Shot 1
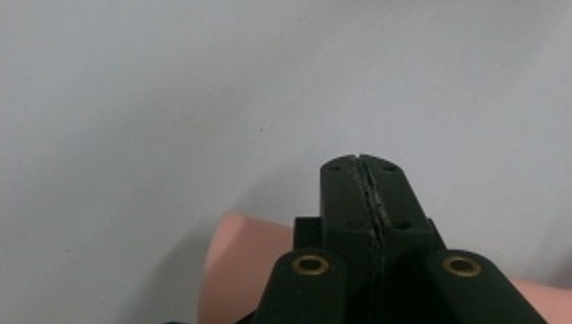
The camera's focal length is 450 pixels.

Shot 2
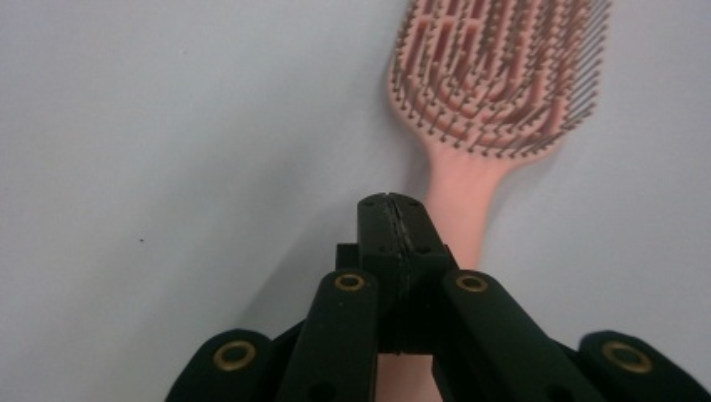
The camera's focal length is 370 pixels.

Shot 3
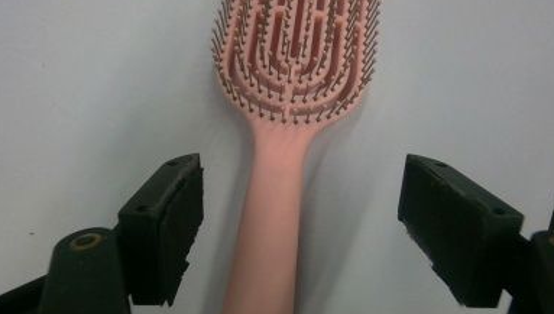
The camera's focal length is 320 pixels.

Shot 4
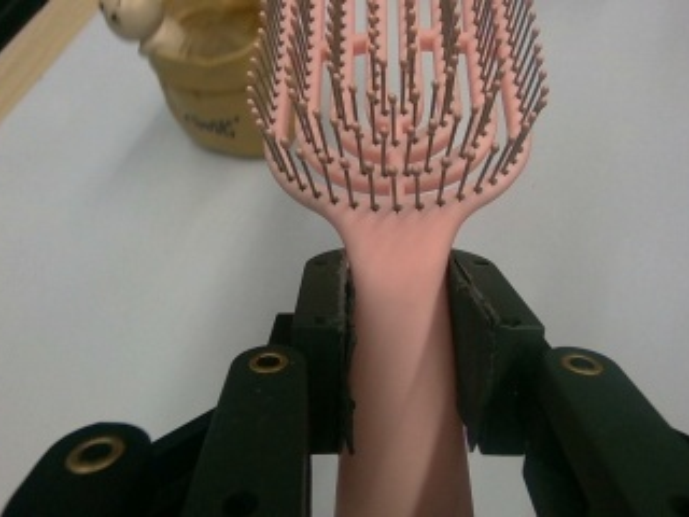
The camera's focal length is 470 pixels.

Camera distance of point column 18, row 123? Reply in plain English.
Around 34.9 centimeters.

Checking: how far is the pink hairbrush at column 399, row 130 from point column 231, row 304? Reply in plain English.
Looks like 18.4 centimeters.

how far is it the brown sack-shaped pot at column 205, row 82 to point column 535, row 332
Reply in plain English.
My estimate is 21.6 centimeters.

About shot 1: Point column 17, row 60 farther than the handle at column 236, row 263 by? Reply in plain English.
6.8 centimeters.

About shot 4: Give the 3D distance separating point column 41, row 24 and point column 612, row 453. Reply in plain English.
~55.1 centimeters

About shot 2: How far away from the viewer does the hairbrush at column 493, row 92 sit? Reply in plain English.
12.1 centimeters, roughly.

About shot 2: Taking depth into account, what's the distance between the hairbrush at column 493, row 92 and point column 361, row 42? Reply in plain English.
About 6.8 centimeters apart.

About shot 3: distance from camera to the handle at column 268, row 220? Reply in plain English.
12.0 centimeters or so.

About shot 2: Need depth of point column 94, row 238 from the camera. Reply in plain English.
I'd estimate 14.2 centimeters.

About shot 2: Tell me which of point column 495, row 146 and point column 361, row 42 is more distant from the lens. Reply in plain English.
I think point column 361, row 42.

